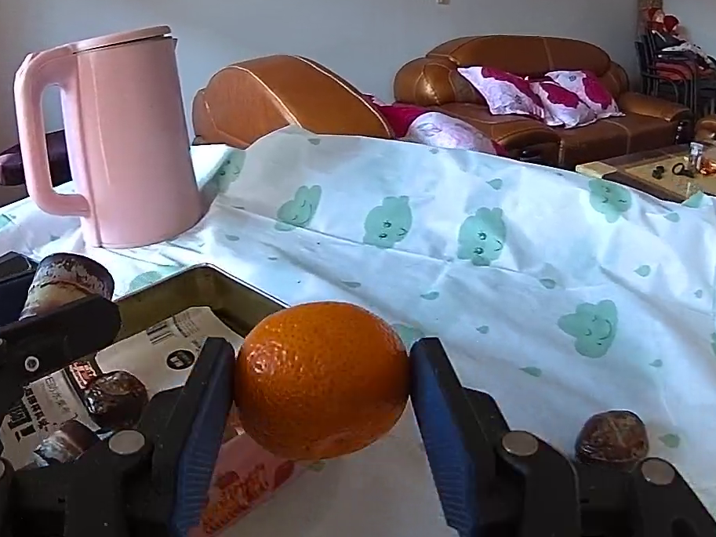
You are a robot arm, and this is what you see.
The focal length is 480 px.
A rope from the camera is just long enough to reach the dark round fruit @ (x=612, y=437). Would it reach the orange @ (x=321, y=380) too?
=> yes
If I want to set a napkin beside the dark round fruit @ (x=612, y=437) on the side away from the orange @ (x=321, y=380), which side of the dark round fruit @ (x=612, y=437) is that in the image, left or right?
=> right
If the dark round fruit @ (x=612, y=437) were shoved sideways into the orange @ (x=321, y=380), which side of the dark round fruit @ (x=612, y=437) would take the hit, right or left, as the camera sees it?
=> left
